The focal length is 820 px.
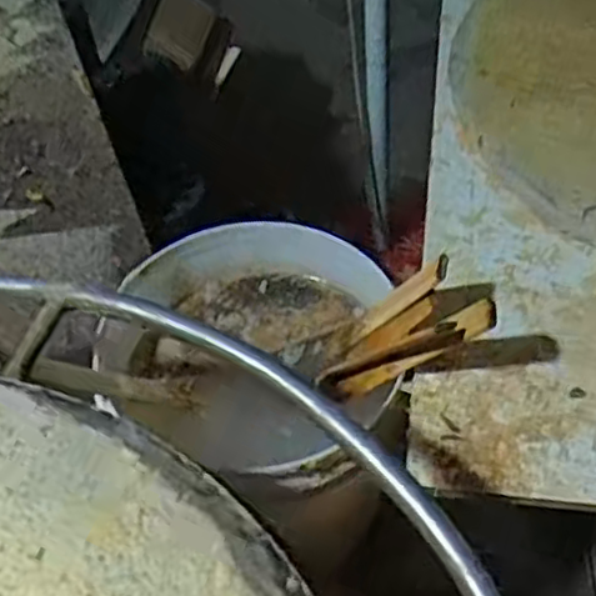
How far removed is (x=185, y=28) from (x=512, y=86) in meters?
0.682

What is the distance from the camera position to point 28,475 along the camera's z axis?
1.622 feet

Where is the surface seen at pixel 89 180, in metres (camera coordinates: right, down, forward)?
(-0.216, -0.123, 0.895)

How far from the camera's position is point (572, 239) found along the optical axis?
0.808 m

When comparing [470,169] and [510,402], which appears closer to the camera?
[510,402]

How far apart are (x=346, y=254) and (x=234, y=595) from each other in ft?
1.468

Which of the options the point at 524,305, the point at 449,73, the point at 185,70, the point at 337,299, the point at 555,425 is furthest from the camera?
the point at 185,70

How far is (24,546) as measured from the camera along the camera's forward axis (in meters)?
0.466

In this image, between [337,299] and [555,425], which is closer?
[555,425]

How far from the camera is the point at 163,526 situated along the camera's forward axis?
464 mm

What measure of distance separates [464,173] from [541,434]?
13.09 inches

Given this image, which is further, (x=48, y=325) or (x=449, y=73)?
(x=449, y=73)

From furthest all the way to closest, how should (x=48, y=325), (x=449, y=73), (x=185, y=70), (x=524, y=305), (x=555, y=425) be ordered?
(x=185, y=70)
(x=449, y=73)
(x=524, y=305)
(x=555, y=425)
(x=48, y=325)

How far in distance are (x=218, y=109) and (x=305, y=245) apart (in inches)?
29.40

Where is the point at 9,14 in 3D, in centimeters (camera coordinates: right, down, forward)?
(-25.2, -25.0, 76.4)

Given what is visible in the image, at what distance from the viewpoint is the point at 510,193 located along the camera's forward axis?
85.7 centimetres

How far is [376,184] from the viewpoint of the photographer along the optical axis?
153.0cm

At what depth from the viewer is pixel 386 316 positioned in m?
0.762

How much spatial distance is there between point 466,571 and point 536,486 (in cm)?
21.6

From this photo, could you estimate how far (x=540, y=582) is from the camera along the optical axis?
121.8cm

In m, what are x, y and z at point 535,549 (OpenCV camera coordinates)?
(0.363, 0.384, 1.215)

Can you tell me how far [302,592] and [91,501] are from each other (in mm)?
133

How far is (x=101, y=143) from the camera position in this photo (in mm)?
876
